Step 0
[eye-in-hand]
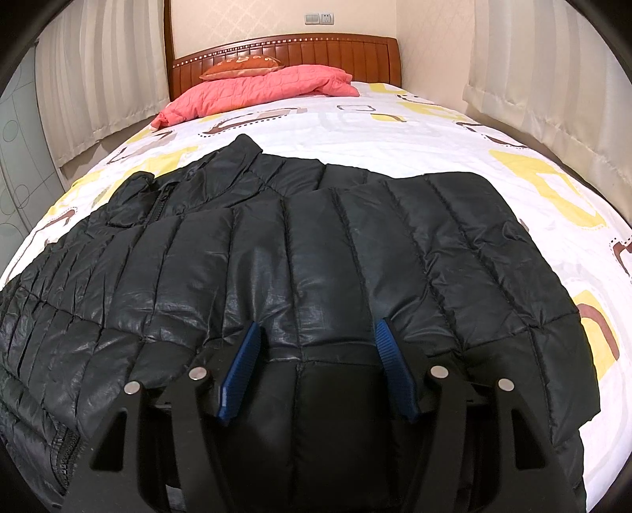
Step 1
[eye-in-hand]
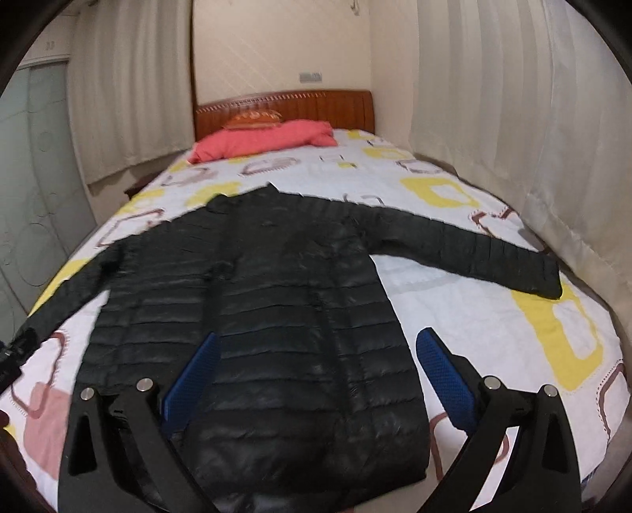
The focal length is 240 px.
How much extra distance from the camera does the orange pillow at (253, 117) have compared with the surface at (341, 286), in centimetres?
about 92.8 centimetres
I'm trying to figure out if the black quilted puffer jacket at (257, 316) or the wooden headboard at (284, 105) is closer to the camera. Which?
the black quilted puffer jacket
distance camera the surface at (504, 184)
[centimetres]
about 56.0 centimetres
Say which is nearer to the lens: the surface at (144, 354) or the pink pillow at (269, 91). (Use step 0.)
the surface at (144, 354)
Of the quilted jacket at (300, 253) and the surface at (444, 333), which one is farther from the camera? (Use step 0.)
the quilted jacket at (300, 253)
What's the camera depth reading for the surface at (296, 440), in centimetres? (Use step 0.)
about 7.6 centimetres
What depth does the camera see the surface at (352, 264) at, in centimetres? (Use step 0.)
about 14.1 centimetres
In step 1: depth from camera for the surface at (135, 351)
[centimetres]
about 26.8 centimetres
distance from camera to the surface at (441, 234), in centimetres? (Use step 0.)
about 14.5 centimetres
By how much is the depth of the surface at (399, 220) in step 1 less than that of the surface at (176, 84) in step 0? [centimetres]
48.9 centimetres
